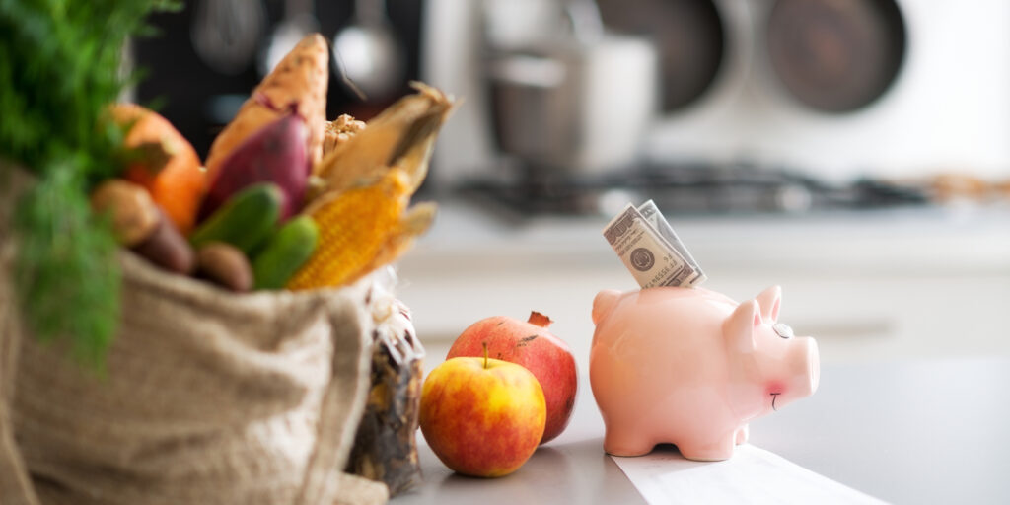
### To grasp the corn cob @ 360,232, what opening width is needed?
Roughly 4.7 cm.

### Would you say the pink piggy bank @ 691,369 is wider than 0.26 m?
Nope.

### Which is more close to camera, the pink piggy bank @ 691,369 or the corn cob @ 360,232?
The corn cob.

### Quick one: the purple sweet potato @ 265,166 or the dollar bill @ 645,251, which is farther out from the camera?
The dollar bill.

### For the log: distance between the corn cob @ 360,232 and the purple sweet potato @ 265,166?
Roughly 5.9 cm.

